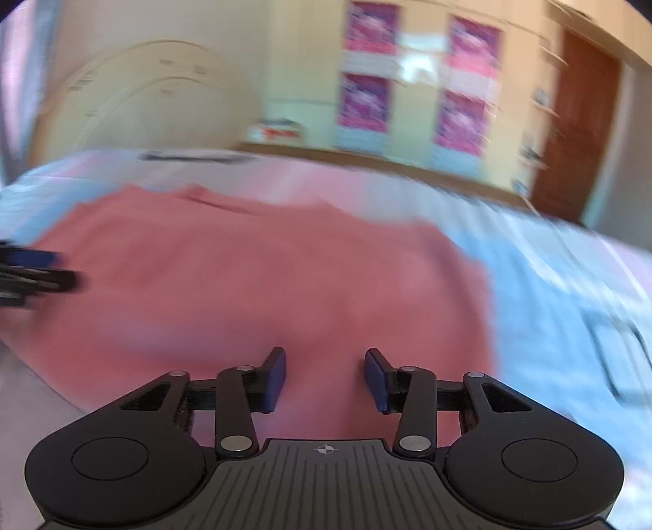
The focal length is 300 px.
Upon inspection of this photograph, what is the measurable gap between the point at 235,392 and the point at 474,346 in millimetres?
151

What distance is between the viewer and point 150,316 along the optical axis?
0.538 feet

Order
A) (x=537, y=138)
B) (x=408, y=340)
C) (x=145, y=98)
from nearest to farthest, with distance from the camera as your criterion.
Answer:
(x=408, y=340), (x=145, y=98), (x=537, y=138)

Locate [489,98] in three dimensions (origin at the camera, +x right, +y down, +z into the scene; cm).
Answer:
(120.4, -138.5, 170.0)

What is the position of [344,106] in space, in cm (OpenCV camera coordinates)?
(12.8, -135.6, 202.8)

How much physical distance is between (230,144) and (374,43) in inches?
50.77

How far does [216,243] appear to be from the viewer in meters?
0.261

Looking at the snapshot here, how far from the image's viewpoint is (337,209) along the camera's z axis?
326mm

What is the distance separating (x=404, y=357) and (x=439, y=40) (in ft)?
7.813

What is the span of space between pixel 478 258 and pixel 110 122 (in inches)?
50.67

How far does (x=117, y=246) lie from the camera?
0.823 feet

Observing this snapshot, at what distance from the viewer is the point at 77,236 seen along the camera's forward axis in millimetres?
265

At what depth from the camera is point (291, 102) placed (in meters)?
2.079

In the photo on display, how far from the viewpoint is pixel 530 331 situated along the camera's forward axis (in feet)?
0.675

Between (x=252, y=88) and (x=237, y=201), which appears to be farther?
(x=252, y=88)

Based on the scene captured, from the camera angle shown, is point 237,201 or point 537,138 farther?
point 537,138

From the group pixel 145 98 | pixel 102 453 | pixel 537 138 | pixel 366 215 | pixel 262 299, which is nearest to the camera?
pixel 102 453

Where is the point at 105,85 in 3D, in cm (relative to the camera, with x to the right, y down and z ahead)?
(-84.3, -75.4, 72.5)

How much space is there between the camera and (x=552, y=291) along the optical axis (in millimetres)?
248

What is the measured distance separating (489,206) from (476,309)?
25.7 centimetres

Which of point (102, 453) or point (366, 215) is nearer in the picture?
point (102, 453)

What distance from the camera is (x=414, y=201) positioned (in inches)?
14.65

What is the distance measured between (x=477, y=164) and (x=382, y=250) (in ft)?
7.576
